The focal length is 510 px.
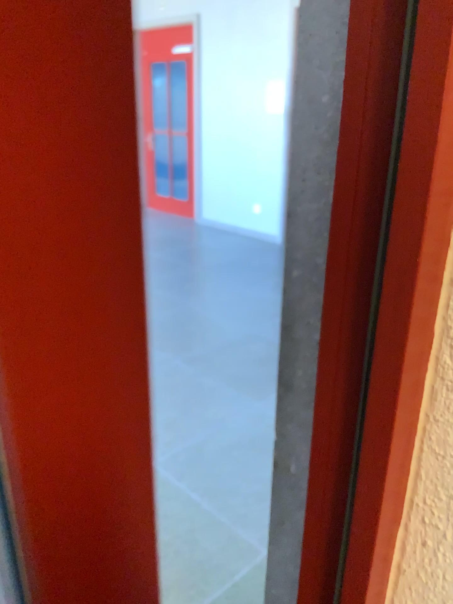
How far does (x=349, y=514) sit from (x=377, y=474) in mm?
33

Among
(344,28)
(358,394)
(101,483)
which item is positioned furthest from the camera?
(101,483)

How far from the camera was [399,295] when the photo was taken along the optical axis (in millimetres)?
242

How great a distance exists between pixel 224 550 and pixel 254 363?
1.44 metres

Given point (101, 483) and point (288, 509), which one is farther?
point (288, 509)

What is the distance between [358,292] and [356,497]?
0.11 metres

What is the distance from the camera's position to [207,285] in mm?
4613

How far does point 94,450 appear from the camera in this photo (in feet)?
1.19

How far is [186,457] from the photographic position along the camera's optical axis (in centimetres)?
231

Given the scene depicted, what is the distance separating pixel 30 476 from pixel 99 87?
239 mm

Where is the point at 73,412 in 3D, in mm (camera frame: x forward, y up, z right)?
(336, -77, -100)

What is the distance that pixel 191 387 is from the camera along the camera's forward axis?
2.91 meters

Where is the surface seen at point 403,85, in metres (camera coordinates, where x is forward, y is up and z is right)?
(0.22, 0.09, 0.08)

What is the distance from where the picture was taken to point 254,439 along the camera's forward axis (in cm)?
247

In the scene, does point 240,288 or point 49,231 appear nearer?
point 49,231

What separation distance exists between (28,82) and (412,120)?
0.19 m

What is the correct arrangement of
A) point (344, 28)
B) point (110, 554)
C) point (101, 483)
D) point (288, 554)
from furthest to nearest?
point (288, 554), point (110, 554), point (101, 483), point (344, 28)

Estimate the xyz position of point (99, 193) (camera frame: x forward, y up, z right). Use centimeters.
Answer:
(31, 6, -8)

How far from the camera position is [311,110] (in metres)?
0.38

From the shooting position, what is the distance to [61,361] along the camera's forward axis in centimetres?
32

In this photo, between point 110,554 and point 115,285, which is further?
point 110,554

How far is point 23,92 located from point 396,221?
0.19 metres

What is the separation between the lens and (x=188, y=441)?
8.00 ft
